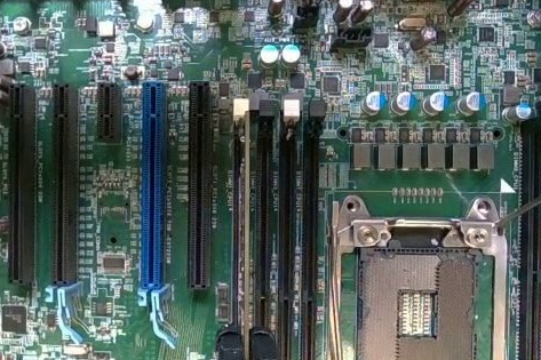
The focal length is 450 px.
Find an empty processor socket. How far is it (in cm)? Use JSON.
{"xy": [418, 309], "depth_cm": 19.6}
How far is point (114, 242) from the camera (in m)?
0.21
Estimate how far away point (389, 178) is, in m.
0.20
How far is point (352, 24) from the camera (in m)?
0.20
